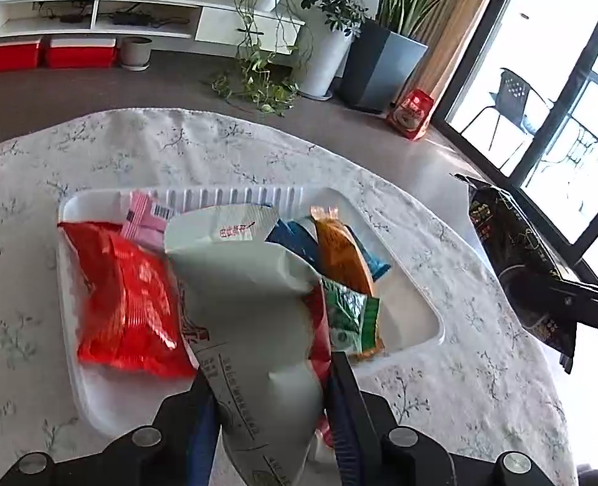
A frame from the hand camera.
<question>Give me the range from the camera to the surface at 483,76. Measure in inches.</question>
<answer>94.3 in</answer>
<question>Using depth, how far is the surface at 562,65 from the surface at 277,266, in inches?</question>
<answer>107.6 in</answer>
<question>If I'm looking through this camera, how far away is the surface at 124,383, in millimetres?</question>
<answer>205 mm</answer>
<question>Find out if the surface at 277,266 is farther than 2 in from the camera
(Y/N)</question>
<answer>Y</answer>
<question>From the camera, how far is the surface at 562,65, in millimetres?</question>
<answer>1865 mm</answer>
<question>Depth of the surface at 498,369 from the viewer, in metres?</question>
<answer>0.335 m</answer>
